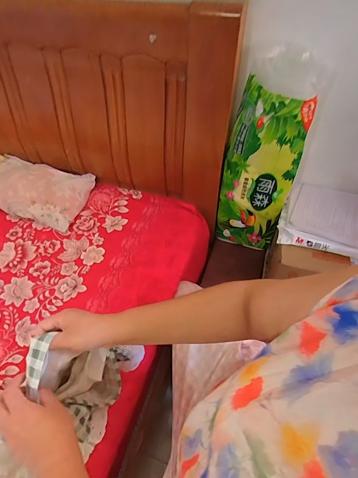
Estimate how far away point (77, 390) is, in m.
0.430
